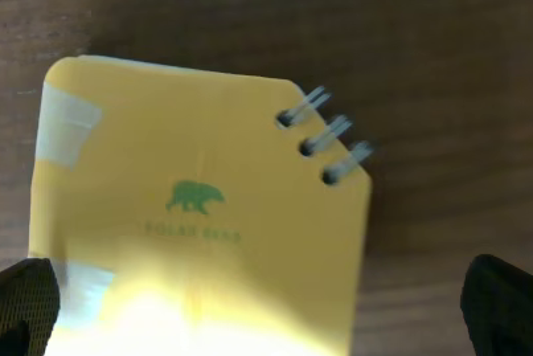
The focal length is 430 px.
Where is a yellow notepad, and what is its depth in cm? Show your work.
Pixel: (197, 234)
Edge pixels: (31, 211), (363, 228)
Span in pixels = √((363 − 31)² + (228 − 211)²) = 332 px
Real span ≈ 7.6 cm
Distance = focal length × real span / span in pixels = 430 × 7.6 / 332 = 9.8 cm
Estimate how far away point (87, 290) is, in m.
0.095
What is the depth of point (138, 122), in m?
0.097
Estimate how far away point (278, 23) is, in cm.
11.5
